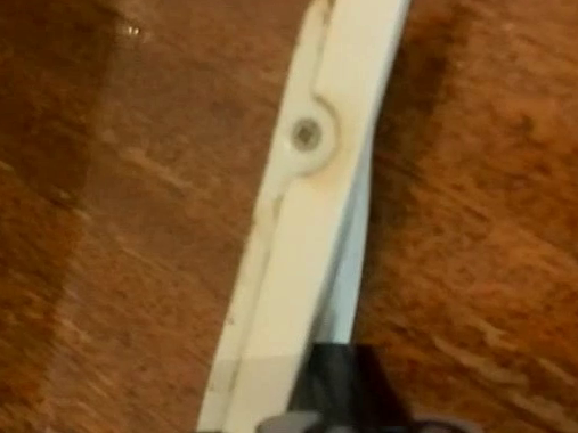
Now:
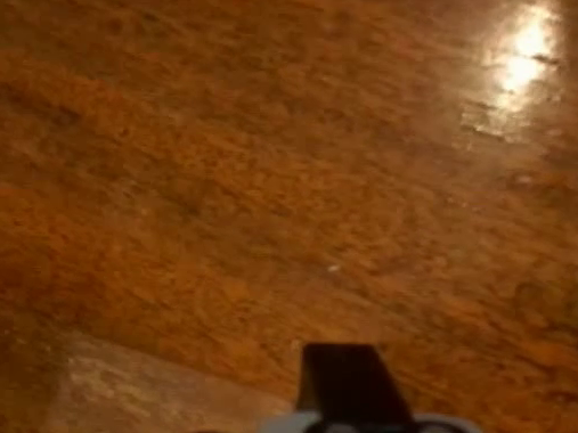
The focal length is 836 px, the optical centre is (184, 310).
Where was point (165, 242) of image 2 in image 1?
out of view
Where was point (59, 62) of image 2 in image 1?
out of view
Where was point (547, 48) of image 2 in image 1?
out of view
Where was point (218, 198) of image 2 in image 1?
out of view
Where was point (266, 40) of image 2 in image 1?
out of view
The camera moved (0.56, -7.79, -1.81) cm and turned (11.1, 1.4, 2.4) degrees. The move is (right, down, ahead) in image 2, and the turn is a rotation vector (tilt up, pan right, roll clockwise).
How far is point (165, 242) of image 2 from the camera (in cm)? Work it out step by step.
Same point in image 1: out of view, so can't triangulate
Depth ≈ 22.4 cm
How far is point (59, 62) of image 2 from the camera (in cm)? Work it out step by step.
Same point in image 1: out of view, so can't triangulate
Depth ≈ 24.1 cm
